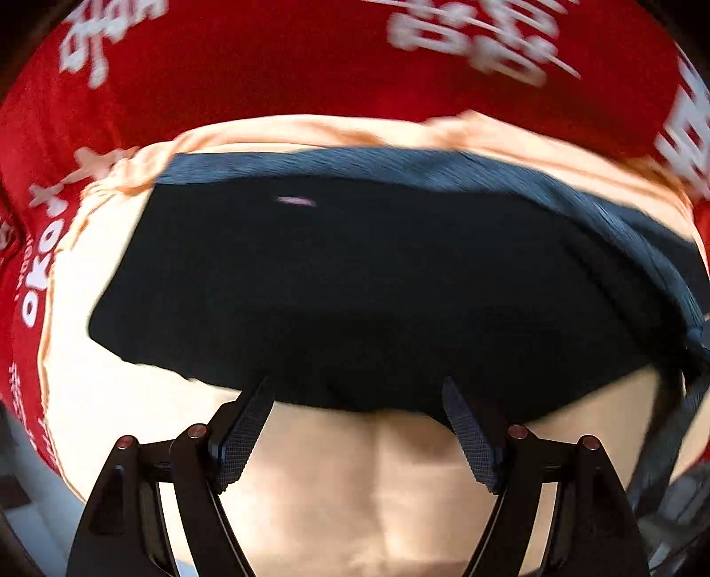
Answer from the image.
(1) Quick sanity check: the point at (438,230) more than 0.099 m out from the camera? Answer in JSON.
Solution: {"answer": true}
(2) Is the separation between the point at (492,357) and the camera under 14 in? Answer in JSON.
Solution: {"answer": true}
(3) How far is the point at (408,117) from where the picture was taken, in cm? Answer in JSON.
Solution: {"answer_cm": 21.6}
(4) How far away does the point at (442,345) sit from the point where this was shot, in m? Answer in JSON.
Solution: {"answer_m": 0.178}
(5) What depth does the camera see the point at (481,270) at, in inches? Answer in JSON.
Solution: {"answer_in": 7.8}
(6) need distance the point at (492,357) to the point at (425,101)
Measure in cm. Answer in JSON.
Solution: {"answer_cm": 22.6}
